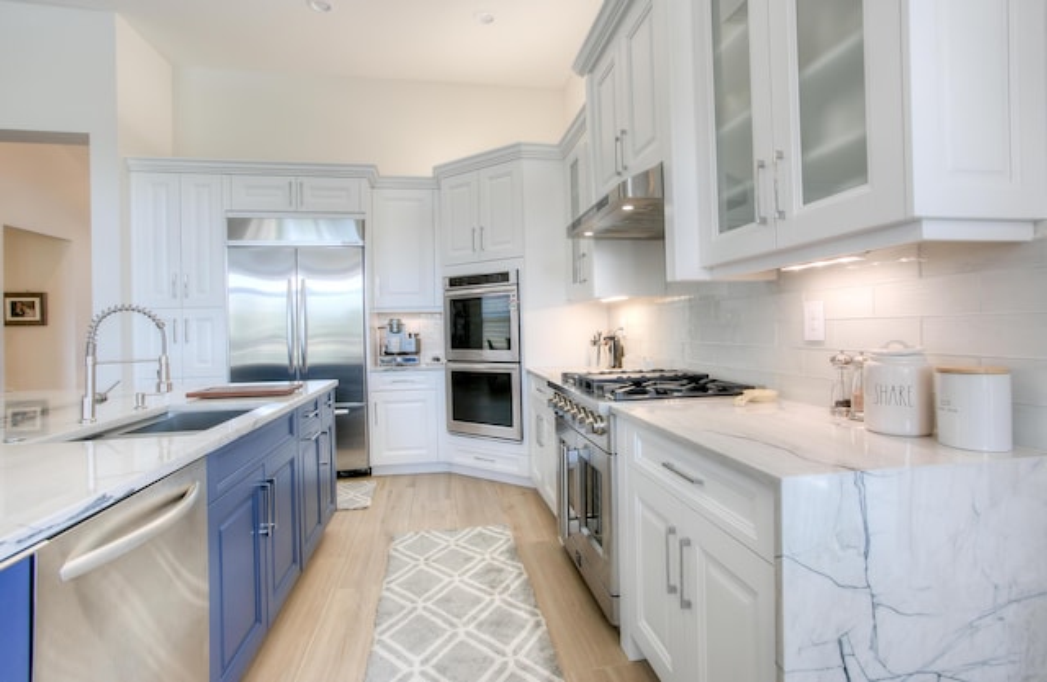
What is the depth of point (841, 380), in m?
1.43
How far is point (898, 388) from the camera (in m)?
1.14
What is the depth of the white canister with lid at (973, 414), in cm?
97.8
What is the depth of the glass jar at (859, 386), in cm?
134.3
